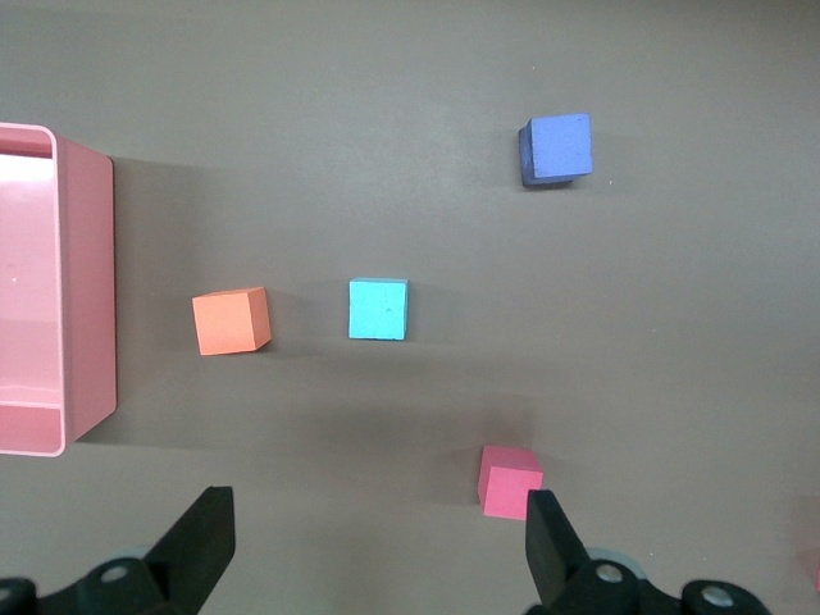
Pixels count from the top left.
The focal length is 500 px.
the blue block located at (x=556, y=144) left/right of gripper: Right
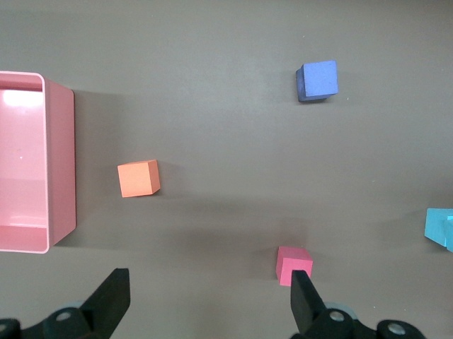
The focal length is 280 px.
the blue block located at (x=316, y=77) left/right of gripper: Right
